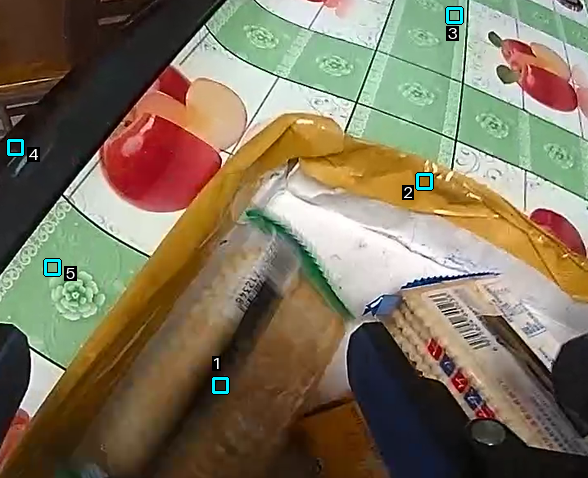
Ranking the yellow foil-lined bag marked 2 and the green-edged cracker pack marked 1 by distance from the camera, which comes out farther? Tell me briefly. The yellow foil-lined bag, it's more distant.
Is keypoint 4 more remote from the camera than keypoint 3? no
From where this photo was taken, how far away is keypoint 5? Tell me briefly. Its depth is about 0.175 metres.
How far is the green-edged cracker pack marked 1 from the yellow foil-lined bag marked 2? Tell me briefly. 0.110 metres or so.
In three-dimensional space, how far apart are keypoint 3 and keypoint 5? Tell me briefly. My estimate is 0.335 metres.
